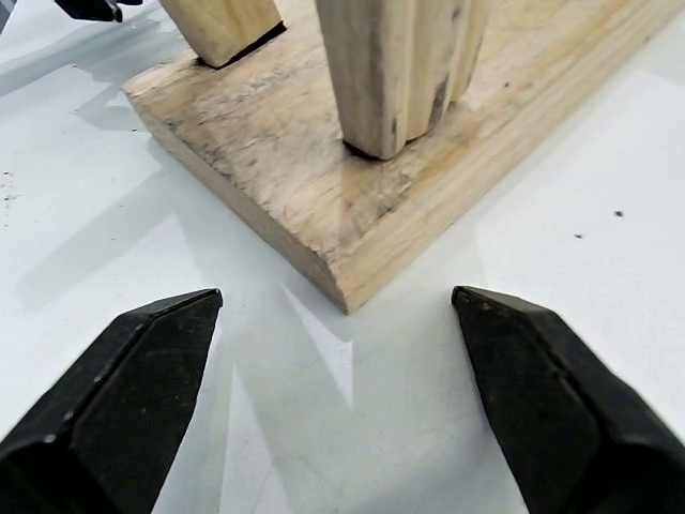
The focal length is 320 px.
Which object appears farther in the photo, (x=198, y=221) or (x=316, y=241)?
(x=198, y=221)

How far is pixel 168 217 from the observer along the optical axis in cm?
13.5

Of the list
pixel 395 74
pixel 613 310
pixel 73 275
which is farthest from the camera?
pixel 73 275

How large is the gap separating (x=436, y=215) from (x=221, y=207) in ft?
0.280

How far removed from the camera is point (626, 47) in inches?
5.10

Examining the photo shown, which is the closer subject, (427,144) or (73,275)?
(427,144)

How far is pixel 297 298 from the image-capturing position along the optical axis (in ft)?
0.354

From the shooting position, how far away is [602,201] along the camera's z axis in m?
0.110

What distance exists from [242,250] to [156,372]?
61mm

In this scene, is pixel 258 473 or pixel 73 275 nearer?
pixel 258 473

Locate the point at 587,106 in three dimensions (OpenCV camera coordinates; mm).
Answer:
(101, -70, 132)

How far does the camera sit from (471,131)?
0.312 ft

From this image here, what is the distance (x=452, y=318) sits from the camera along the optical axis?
0.321 feet

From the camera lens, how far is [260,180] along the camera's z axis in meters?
0.099

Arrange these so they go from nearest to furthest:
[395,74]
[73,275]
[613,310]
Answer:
[395,74]
[613,310]
[73,275]

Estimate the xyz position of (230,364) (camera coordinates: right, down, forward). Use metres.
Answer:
(-0.033, 0.027, 0.100)

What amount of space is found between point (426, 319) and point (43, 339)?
0.426 ft

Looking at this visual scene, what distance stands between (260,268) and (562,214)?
105 millimetres

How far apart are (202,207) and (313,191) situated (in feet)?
0.212

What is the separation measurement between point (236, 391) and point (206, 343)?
17 millimetres

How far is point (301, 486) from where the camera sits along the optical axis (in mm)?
81

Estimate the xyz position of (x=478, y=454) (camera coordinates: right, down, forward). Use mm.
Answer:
(34, 43, 80)

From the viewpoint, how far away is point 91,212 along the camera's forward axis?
14.3 centimetres
